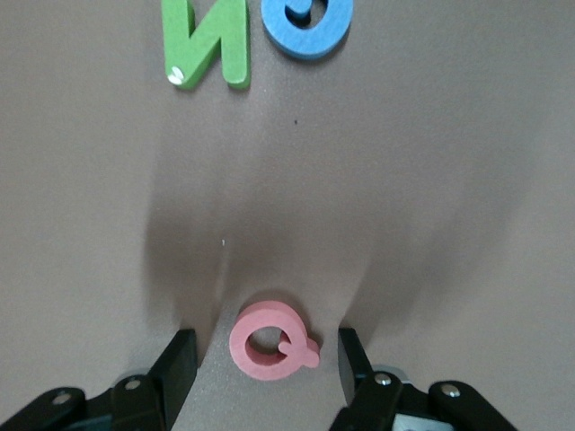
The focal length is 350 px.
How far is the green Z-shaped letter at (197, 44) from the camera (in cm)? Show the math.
Actual size ≈ 3.0 cm
Edges: (164, 44), (249, 44)
Size in pixels = 249 - 164 = 85 px
Depth = focal length × actual size / size in pixels = 350 × 3.0 / 85 = 12.4 cm
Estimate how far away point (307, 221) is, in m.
0.141
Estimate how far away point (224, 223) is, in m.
0.141
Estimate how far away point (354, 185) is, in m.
0.138
